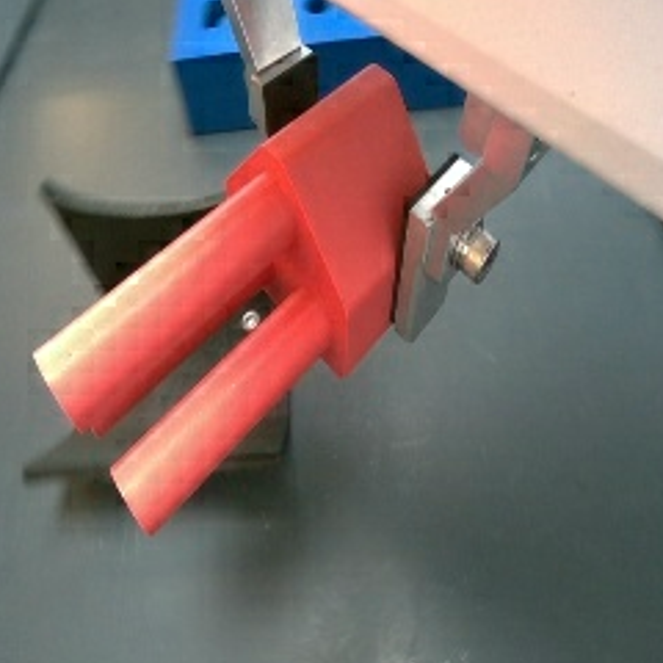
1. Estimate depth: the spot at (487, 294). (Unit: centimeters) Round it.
27
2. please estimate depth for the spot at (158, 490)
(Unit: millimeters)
102
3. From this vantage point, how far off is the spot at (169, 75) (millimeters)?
377
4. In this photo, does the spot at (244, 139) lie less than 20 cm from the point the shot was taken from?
no
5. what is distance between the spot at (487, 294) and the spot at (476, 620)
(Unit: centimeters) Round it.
14
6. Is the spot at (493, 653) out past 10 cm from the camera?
yes
